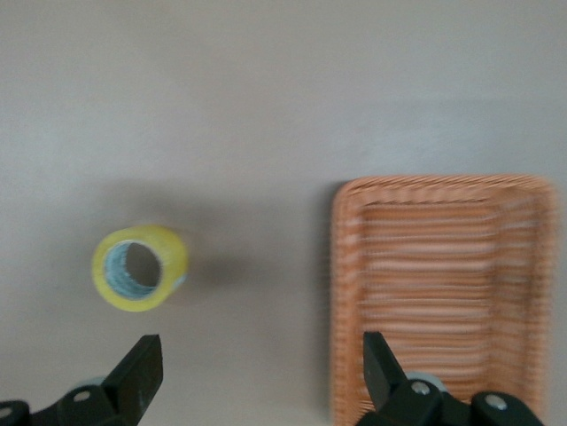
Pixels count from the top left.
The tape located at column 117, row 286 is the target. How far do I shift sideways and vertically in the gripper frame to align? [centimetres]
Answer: left: 20.9, then down: 6.8
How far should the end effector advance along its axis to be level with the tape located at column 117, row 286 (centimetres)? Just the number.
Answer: 28.3
